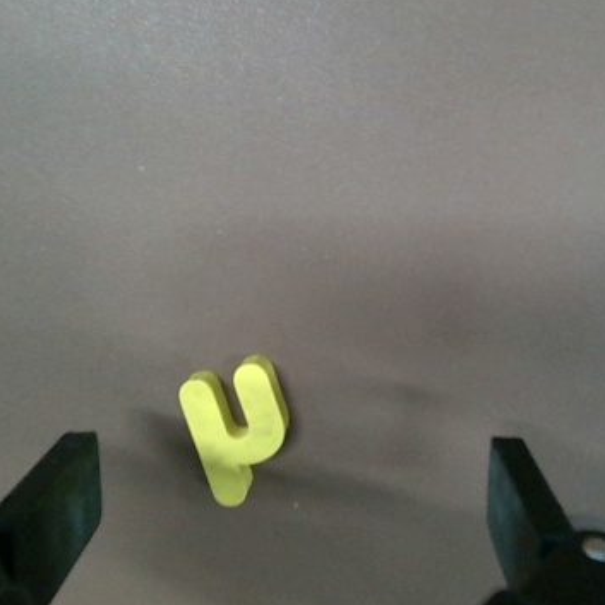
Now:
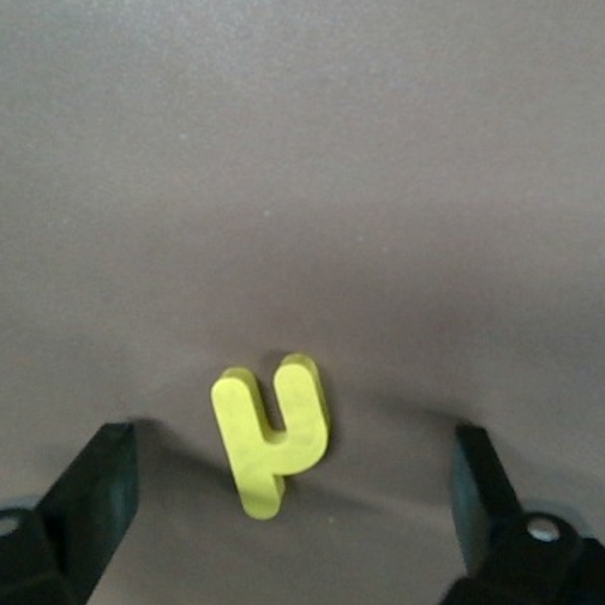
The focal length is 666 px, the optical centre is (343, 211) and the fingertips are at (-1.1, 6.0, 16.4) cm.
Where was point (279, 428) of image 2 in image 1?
[241, 423]
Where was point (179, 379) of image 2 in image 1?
[150, 382]
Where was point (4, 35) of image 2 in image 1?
out of view
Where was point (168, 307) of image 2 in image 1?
[138, 320]
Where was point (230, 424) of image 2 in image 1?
[197, 421]
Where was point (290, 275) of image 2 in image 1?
[246, 285]
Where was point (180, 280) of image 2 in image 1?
[148, 295]
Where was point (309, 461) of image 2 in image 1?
[270, 452]
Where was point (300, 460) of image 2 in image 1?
[262, 451]
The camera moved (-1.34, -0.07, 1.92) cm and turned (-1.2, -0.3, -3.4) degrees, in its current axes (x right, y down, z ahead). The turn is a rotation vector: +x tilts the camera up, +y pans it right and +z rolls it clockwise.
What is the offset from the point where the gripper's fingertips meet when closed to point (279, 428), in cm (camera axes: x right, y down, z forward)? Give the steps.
Match in image 1: (241, 423)
Lens distortion: small
Corrected for the turn = (241, 423) rotated by (1.2, 0.3, 3.4) degrees = (233, 401)
Shift in x = 233 - 279 = -46 px
Pixels from centre = 233 - 343 = -110 px
Depth = (focal length · move right - pixels from centre · move ahead) / shift = (666 · (-1.34) - (-110) · 1.92) / (-46) = (-892.44 - (-211.2)) / (-46) = -681.24 / (-46) = 14.8 cm
Right of the camera = (x - centre x) · depth / focal length = (279 - 343) · 14.8 / 666 = -1.4 cm
Down from the camera = (y - centre y) · depth / focal length = (428 - 211) · 14.8 / 666 = 4.8 cm
From the fingertips = (right, down, depth) - fingertips = (-1.4, 4.8, 14.8) - (-1.1, 6.0, 16.4) = (-0.3, -1.2, -1.6) cm
Between the fingers? maybe
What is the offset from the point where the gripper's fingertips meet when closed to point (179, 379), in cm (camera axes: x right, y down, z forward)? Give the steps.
Match in image 1: (150, 382)
Lens distortion: small
Corrected for the turn = (150, 382) rotated by (1.2, 0.3, 3.4) degrees = (145, 355)
Shift in x = 145 - 179 = -34 px
Pixels from centre = 145 - 343 = -198 px
Depth = (focal length · move right - pixels from centre · move ahead) / shift = (666 · (-1.34) - (-198) · 1.92) / (-34) = (-892.44 - (-380.16)) / (-34) = -512.28 / (-34) = 15.1 cm
Right of the camera = (x - centre x) · depth / focal length = (179 - 343) · 15.1 / 666 = -3.7 cm
Down from the camera = (y - centre y) · depth / focal length = (379 - 211) · 15.1 / 666 = 3.8 cm
From the fingertips = (right, down, depth) - fingertips = (-3.7, 3.8, 15.1) - (-1.1, 6.0, 16.4) = (-2.6, -2.2, -1.3) cm
Between the fingers? no
